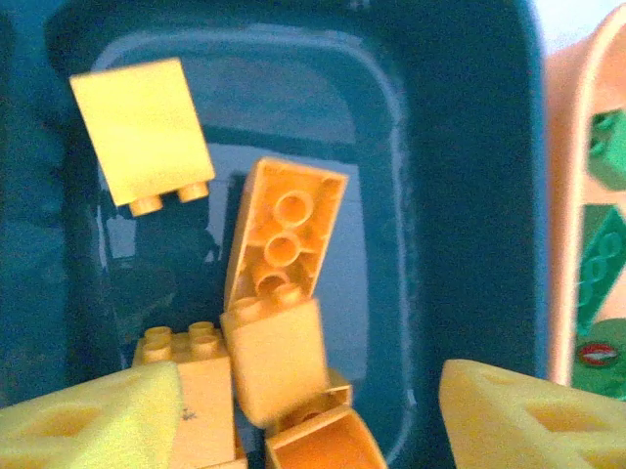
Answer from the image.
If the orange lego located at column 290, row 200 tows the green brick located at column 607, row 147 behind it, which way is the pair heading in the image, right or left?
Left

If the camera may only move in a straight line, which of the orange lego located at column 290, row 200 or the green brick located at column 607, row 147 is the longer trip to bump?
The green brick

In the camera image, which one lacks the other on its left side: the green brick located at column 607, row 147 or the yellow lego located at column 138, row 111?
The yellow lego

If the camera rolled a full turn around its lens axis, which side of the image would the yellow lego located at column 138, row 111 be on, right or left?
Left

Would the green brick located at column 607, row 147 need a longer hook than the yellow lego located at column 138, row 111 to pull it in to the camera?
Yes

